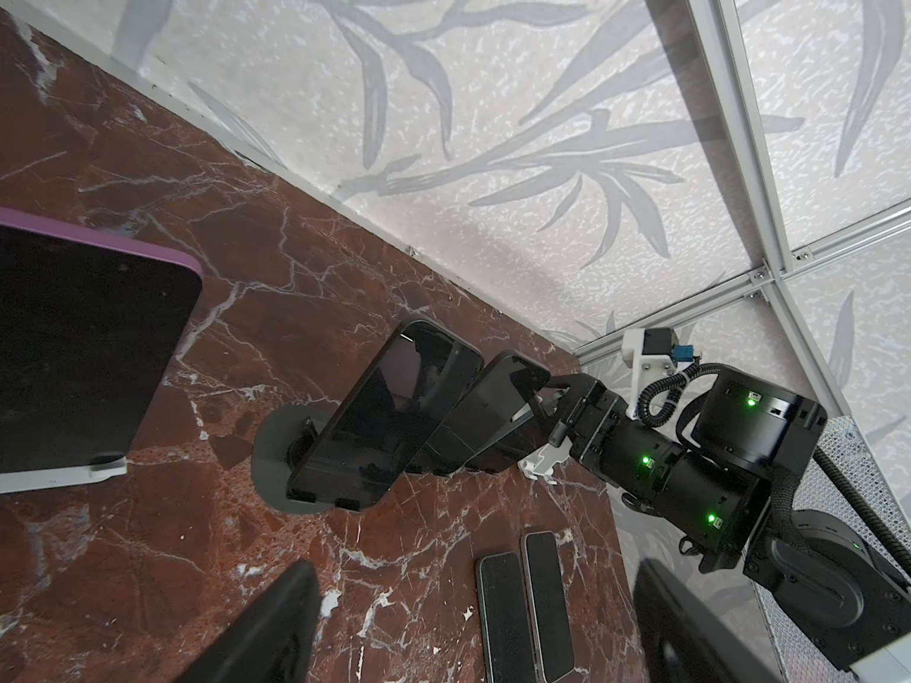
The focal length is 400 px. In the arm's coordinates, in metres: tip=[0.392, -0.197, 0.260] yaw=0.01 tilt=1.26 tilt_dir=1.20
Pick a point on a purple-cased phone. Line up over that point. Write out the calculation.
Purple-cased phone: pixel (51, 352)
Where the gripper would land: (142, 633)
Gap right in the image ≈ -0.093 m
Gap up in the image ≈ 0.083 m
Image right, in the arm's axes = (cos(yaw), sin(yaw)) = (cos(0.01), sin(0.01)) = (1.000, 0.010)
Image up, in the arm's axes = (-sin(yaw), cos(yaw)) = (-0.010, 1.000)
Move = gap right × image right + gap up × image up = -0.093 × (1.000, 0.010) + 0.083 × (-0.010, 1.000) = (-0.094, 0.082) m
New position = tip + move = (0.392, -0.197) + (-0.094, 0.082) = (0.298, -0.115) m
Distance to move = √((-0.094)² + 0.082²) = 0.125 m
Lined up already (within 0.02 m)? 0.125 ≥ 0.02, so no
